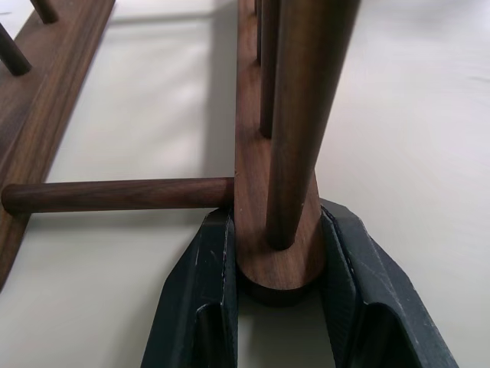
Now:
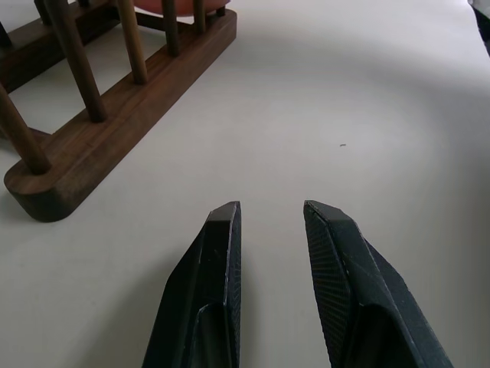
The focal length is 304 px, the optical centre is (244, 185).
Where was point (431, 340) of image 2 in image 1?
on the gripper
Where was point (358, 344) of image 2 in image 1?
on the gripper
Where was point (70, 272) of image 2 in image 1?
hidden
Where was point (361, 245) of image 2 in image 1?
on the gripper
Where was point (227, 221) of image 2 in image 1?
on the gripper
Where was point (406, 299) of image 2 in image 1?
on the gripper
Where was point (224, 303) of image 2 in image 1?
on the gripper
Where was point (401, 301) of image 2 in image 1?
on the gripper
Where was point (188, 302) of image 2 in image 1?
on the gripper
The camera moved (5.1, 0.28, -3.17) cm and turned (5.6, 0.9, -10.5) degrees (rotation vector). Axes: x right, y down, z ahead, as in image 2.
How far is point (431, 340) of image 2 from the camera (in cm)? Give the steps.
Match in image 1: it moves with the camera, so can't triangulate
Depth ≈ 5.5 cm
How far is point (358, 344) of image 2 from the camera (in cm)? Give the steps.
Match in image 1: it moves with the camera, so can't triangulate
Depth ≈ 6.3 cm
